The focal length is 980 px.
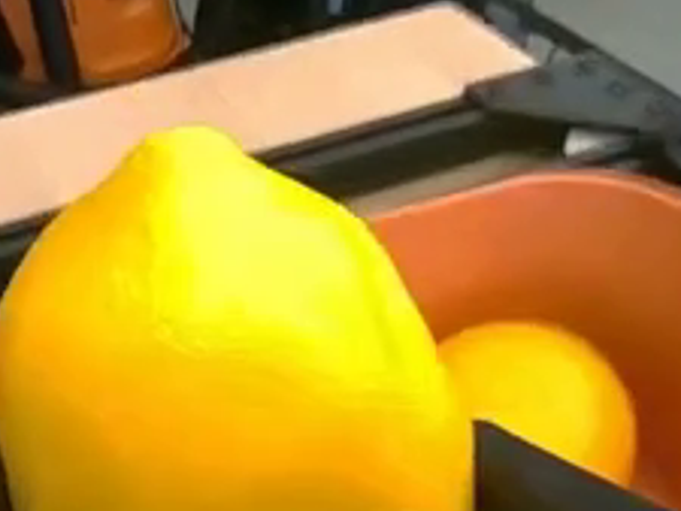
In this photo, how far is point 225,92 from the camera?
17.71 inches

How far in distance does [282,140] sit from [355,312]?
1.070 ft

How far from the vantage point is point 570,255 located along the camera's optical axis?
0.264m

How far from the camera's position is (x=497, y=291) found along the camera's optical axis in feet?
0.877

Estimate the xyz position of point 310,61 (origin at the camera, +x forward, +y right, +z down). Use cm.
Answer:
(47.3, -1.6, -9.1)

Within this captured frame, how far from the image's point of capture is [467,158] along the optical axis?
41.0 cm

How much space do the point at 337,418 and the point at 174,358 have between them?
1.5 centimetres

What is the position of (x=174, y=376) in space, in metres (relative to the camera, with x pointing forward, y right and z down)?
(0.085, -0.015, 0.011)

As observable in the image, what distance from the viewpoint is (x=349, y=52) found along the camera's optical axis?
1.564ft

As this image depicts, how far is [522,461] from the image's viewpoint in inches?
3.85

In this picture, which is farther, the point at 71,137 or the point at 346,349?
the point at 71,137

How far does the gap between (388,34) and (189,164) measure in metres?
0.406

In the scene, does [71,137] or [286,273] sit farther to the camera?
[71,137]

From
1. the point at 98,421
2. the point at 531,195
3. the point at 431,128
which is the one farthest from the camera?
the point at 431,128

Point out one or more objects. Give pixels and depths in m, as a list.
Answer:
- lemon (231, 439): 0.085 m

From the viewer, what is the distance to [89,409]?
8.6 centimetres

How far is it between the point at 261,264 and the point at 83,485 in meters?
0.026

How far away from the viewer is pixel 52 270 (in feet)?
0.307
